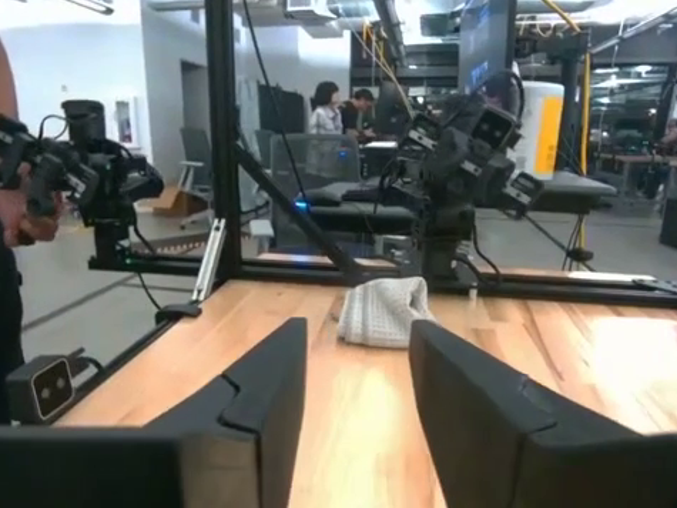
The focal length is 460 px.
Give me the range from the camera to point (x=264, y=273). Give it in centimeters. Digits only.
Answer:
81
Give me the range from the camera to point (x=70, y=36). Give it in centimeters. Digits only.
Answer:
500
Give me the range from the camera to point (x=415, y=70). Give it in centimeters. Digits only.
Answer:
473
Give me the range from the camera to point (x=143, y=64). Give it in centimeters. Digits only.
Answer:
524
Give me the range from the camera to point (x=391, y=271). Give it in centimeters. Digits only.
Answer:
81
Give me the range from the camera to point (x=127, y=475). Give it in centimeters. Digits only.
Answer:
3
